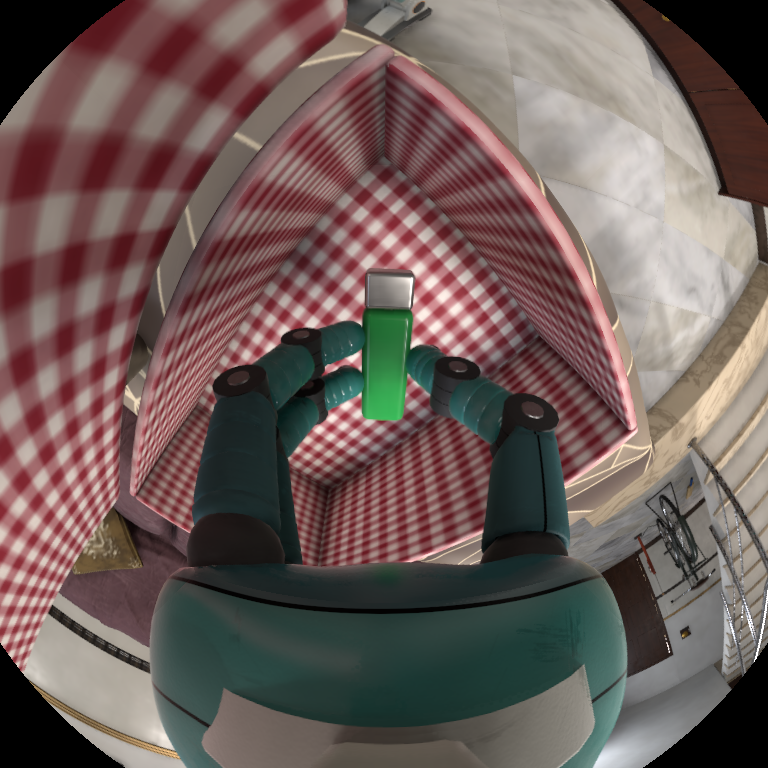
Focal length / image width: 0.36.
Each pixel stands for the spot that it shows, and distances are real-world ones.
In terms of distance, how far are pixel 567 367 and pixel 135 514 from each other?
964 millimetres

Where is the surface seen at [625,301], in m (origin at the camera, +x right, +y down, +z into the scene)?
(0.790, -0.270, 0.643)

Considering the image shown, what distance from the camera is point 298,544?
64 mm

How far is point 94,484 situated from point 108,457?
2.4 cm

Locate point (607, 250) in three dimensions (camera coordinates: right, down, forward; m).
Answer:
(0.653, -0.390, 0.564)

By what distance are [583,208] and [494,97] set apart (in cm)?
37.1

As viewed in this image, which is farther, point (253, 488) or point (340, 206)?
point (340, 206)

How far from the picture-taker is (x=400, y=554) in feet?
0.713

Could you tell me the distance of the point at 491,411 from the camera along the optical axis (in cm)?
8.7

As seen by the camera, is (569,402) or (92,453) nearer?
(92,453)

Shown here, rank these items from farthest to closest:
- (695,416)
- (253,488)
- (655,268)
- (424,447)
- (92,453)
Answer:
(695,416)
(655,268)
(424,447)
(92,453)
(253,488)

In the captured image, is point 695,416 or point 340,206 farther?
point 695,416

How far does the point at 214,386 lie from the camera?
0.233 ft

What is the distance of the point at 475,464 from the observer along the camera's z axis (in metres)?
0.225

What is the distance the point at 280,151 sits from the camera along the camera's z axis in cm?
6.2

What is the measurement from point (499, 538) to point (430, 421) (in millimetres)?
262

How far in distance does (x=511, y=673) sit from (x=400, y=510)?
25.8cm

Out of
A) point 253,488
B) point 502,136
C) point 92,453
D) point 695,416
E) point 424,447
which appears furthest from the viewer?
point 695,416

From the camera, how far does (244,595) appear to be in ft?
0.084

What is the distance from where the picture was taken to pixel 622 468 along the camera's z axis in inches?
16.68

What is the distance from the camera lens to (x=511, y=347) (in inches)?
10.44

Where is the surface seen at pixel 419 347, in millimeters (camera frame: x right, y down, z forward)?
(15, -16, 120)

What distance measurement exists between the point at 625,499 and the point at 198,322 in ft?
5.977
